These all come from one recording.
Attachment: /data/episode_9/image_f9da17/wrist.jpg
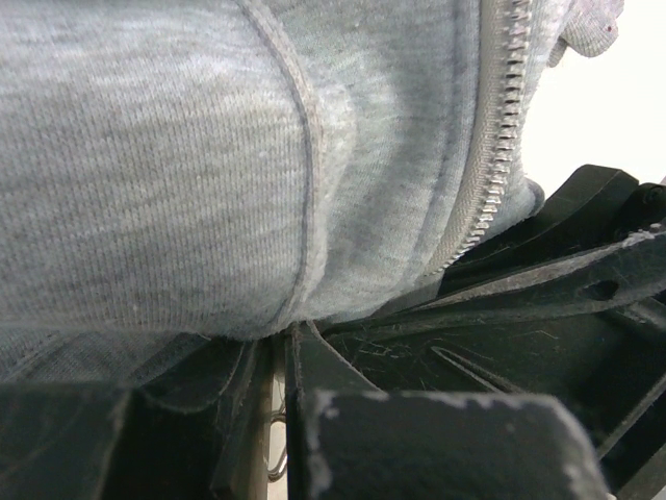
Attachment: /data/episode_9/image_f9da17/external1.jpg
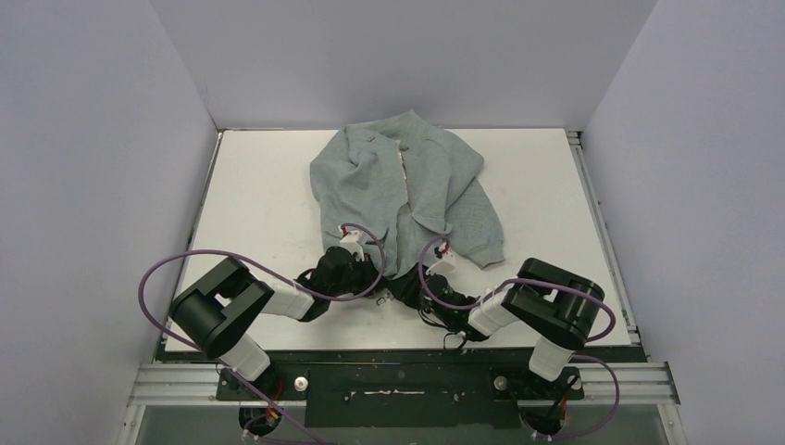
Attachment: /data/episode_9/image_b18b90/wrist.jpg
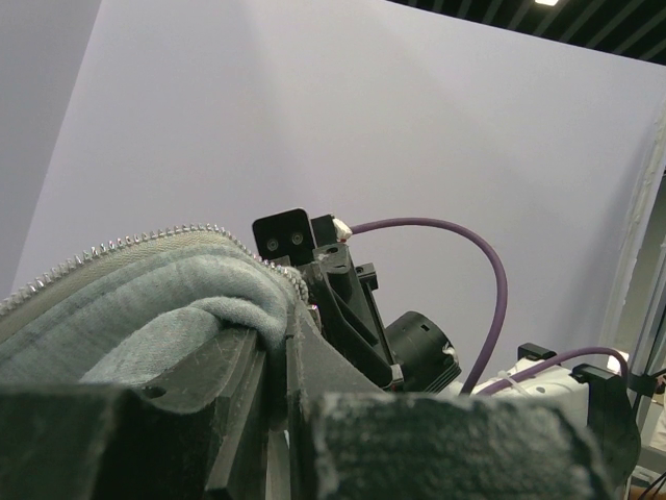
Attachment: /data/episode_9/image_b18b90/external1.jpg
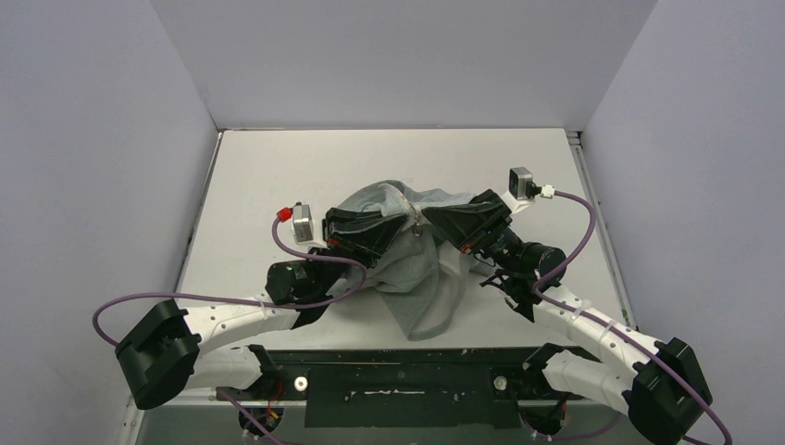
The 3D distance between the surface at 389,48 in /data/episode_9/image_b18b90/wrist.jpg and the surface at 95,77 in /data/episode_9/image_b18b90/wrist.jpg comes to 54 centimeters.
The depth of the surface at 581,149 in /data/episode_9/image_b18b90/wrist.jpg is 83 centimeters.
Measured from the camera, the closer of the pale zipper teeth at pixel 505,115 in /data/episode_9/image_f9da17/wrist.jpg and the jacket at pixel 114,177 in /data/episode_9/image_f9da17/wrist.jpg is the jacket.
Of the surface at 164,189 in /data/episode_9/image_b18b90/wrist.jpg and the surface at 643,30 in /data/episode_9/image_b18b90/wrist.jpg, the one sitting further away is the surface at 643,30 in /data/episode_9/image_b18b90/wrist.jpg.
